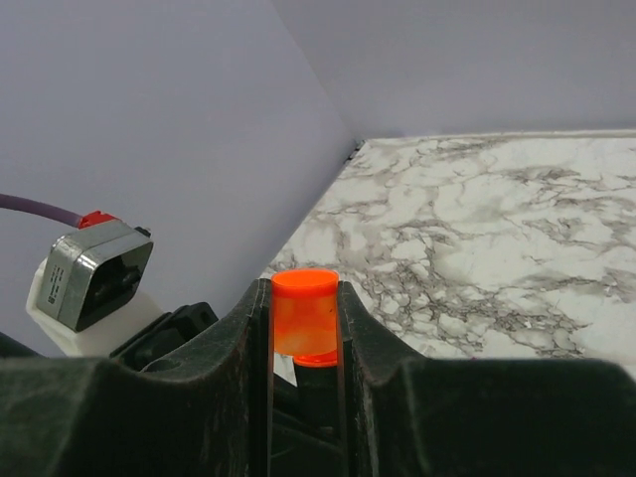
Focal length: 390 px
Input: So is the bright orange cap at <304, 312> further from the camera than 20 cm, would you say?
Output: No.
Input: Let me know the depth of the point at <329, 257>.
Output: Approx. 67.0 cm.
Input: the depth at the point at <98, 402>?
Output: Approx. 3.7 cm.
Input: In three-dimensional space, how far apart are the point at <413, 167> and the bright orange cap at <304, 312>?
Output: Approx. 61.7 cm.
